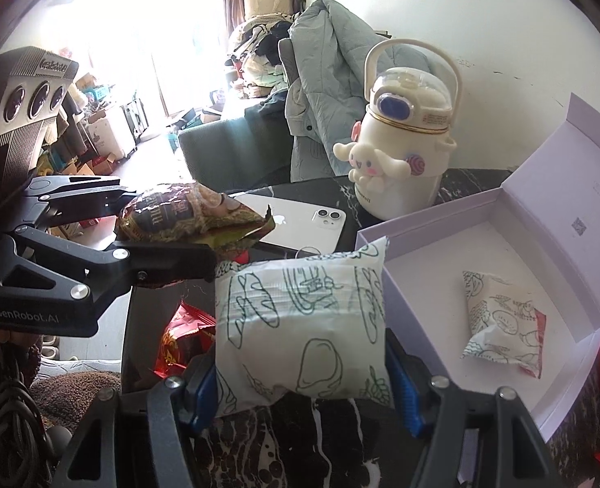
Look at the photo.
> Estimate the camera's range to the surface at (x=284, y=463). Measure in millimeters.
In this image, the depth of the surface at (x=284, y=463) is roughly 131 mm.
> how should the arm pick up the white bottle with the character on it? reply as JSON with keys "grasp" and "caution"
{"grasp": "take it by the carry handle on top or around the body", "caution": "keep it upright and don't knock the character decoration"}
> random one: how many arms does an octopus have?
An octopus has eight arms.
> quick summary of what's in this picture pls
A robot gripper holds a puffy white packet with line drawings over a dark marbled table, with an open lilac box, a white bottle, a phone and another robot arm holding a packet nearby.
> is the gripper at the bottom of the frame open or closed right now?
Closed on a packet
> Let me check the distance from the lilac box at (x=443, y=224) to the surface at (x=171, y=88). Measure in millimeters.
The lilac box at (x=443, y=224) and the surface at (x=171, y=88) sit about 4045 mm from each other.
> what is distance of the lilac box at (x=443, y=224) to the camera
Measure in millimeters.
The image puts the lilac box at (x=443, y=224) at a depth of 233 mm.
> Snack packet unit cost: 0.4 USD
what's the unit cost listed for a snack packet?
The listed unit cost is 0.4 USD per snack packet.
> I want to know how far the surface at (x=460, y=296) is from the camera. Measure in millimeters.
Along the camera's viewing axis, the surface at (x=460, y=296) is 205 mm out.
